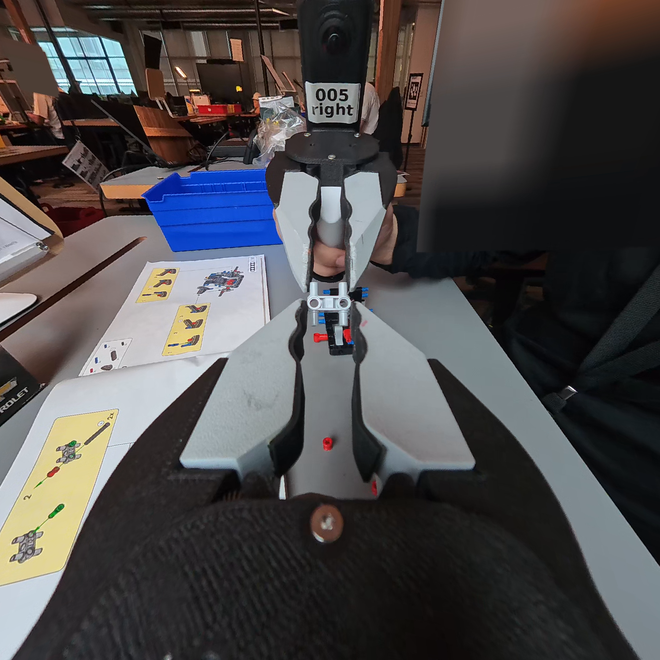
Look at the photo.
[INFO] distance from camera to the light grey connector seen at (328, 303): 14.3 centimeters
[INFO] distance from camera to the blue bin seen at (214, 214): 48.4 centimeters
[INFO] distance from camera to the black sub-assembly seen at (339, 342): 25.4 centimeters
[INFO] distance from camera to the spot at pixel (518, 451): 6.6 centimeters
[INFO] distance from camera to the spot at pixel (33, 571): 16.0 centimeters
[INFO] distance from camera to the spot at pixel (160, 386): 25.5 centimeters
